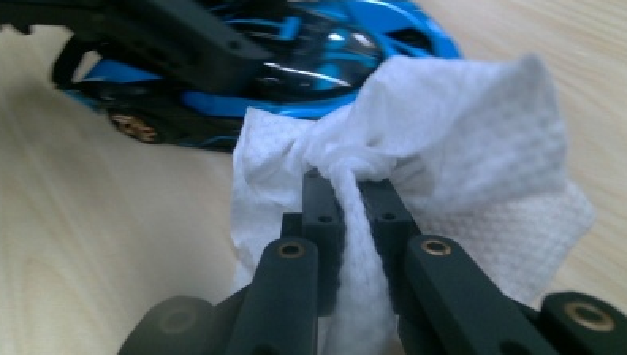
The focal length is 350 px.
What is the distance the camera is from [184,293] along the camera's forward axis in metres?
0.11

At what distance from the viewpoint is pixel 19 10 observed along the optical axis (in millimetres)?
77

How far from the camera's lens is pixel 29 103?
16.7 cm

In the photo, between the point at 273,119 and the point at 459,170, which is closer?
the point at 459,170

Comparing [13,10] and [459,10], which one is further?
[459,10]

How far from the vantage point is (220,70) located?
3.82 inches

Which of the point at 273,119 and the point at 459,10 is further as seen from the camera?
the point at 459,10

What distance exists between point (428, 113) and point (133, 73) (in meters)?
0.10

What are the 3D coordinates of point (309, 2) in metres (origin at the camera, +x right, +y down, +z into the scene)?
(-0.002, -0.070, 0.135)

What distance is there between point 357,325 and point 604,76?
0.444ft

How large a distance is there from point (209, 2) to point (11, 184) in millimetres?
113

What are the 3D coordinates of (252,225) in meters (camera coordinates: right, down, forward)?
(-0.017, 0.014, 0.098)

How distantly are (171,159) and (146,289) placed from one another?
51mm

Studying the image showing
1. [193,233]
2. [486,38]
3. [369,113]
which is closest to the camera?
[369,113]

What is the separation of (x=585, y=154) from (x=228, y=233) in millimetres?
124

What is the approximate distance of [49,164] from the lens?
0.15 m

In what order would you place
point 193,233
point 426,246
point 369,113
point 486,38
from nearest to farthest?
point 426,246 < point 369,113 < point 193,233 < point 486,38

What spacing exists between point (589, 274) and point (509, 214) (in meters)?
0.04

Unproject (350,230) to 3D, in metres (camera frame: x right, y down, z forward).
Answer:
(0.008, 0.012, 0.076)

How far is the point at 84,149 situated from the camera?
14.7 cm

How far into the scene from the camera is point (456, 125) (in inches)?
3.12

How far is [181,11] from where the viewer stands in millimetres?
87

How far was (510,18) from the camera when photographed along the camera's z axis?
0.496 ft
